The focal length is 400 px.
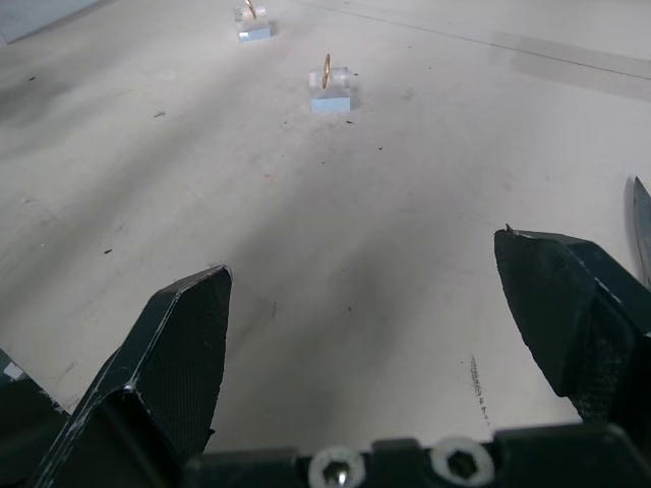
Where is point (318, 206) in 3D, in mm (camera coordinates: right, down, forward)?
(-2, -22, 235)

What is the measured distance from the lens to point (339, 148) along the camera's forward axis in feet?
0.873

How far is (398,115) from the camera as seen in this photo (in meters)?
0.288

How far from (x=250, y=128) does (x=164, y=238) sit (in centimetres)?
10.3

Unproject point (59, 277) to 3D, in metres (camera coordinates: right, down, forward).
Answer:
(-0.138, 0.017, 0.207)

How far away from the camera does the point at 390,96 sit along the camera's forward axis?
0.303 metres

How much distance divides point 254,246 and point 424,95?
18.4cm

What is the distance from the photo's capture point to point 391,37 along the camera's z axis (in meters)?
0.363

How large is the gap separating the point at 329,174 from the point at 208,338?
0.594 ft

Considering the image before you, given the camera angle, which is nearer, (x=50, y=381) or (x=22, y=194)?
(x=50, y=381)

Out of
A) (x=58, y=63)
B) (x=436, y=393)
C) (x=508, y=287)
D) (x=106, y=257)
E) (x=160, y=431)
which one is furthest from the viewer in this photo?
(x=58, y=63)

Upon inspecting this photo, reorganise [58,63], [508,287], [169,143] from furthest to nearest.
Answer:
[58,63]
[169,143]
[508,287]

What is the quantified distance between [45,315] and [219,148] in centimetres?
13.9

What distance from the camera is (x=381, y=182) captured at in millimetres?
246

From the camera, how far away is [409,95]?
303mm

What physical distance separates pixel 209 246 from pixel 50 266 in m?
0.085

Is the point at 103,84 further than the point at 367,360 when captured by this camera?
Yes

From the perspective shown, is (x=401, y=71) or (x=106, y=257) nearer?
(x=106, y=257)

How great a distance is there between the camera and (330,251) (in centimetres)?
21.5

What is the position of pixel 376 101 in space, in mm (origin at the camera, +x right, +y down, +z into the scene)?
(41, -107, 298)

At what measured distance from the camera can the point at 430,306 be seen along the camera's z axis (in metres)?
0.193

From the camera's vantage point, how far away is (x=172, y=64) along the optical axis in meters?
0.331

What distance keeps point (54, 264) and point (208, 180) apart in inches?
3.76
